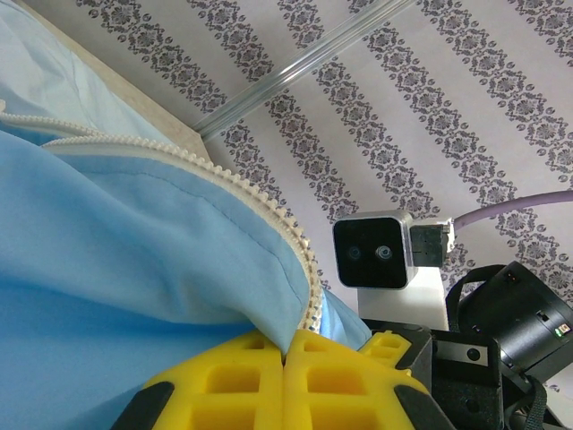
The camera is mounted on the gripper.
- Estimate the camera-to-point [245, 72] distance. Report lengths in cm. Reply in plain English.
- The camera sees point [245, 72] at a depth of 79.8 cm.
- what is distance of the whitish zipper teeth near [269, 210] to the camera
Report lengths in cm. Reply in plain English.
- In camera coordinates, the whitish zipper teeth near [269, 210] has a depth of 9.1 cm.
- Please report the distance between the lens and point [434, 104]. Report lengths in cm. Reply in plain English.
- The depth of point [434, 104] is 71.7 cm.
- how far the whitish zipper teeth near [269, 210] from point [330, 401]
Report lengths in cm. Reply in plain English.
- Point [330, 401] lies at a distance from the whitish zipper teeth near [269, 210] of about 4.7 cm.
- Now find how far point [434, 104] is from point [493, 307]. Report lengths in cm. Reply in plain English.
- The direct distance between point [493, 307] and point [434, 104] works out to 59.1 cm.
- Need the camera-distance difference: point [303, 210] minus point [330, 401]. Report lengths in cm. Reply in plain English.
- Point [303, 210] is more remote from the camera than point [330, 401] by 71.9 cm.
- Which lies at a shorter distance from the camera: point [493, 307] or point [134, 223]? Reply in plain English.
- Between point [134, 223] and point [493, 307], the nearer to the camera turns out to be point [134, 223].
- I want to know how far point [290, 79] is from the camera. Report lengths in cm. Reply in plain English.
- Relative to the camera, point [290, 79] sits at a depth of 83.5 cm.
